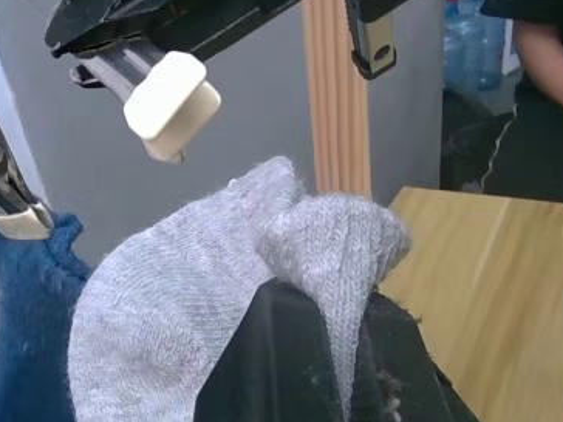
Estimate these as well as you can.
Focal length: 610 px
(1) At what distance from the camera does pixel (x=105, y=296) appear? Report lengths in cm. Digits only.
Solution: 11.1
(2) How far is it from pixel (x=540, y=331) over to pixel (x=418, y=410)? Report lengths in cm. Digits only.
Solution: 37.4
(3) which is deeper pixel (x=226, y=229) or pixel (x=525, y=98)
Solution: pixel (x=525, y=98)
